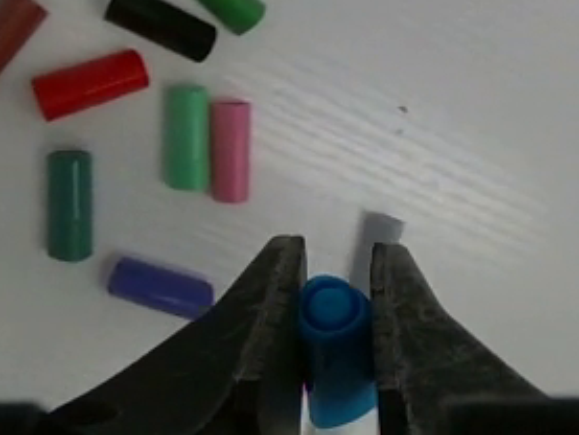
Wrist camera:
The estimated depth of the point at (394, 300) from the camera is 4.3 inches.
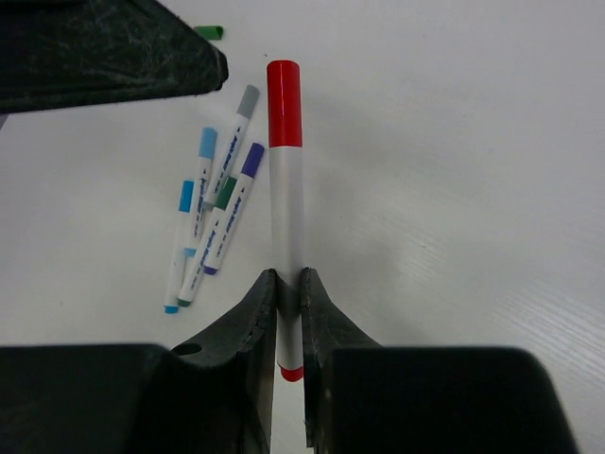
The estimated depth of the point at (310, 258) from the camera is 11.6 inches.
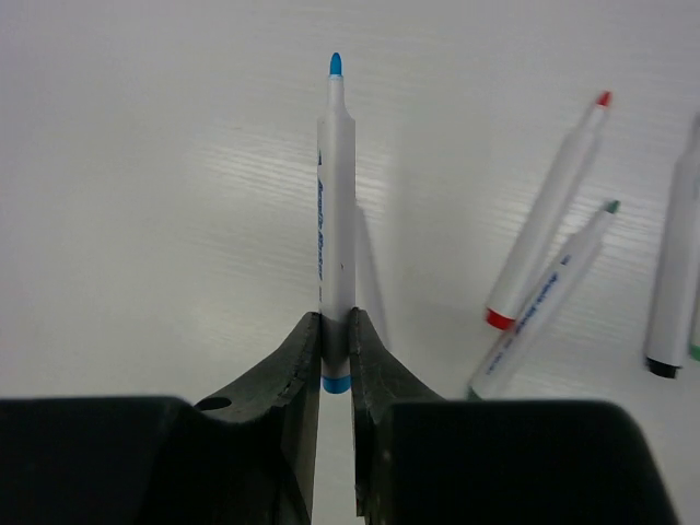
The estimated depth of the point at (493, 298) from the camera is 7.8 inches.
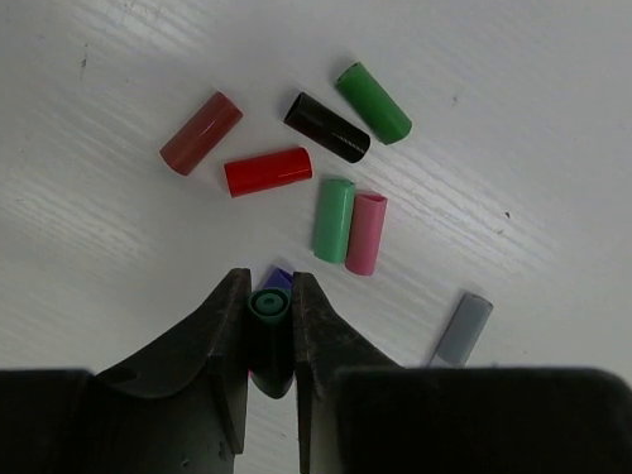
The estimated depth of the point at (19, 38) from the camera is 6.0 inches.
